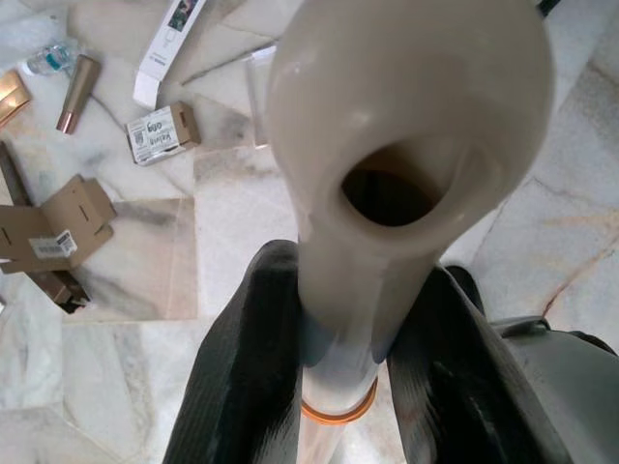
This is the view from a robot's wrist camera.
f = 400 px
Distance of point (198, 106) from camera < 100 centimetres?
=> Yes.
Checking: how far is point (198, 106) from point (529, 162)? Round it. Answer in a sentence.
=> distance from point (198, 106) to point (529, 162) is roughly 76 centimetres
Estimate depth: point (121, 288). Round it. Answer in a sentence.
=> From the viewpoint of this photo, point (121, 288) is 80 centimetres away.
depth from camera for point (506, 224)
Round it. Answer in a sentence.
=> In camera coordinates, point (506, 224) has a depth of 62 centimetres.
Can you tell how far point (529, 162) is from the camera? Round it. Answer in a sentence.
=> Point (529, 162) lies at roughly 7 centimetres from the camera.
In the actual world, point (121, 288) is how far from point (89, 196)? Round it. Answer in a sentence.
=> As the crow flies, point (121, 288) to point (89, 196) is 20 centimetres.
What's the depth of point (261, 126) in this frame? Round it. Answer in a sentence.
=> The scene depth at point (261, 126) is 72 centimetres.
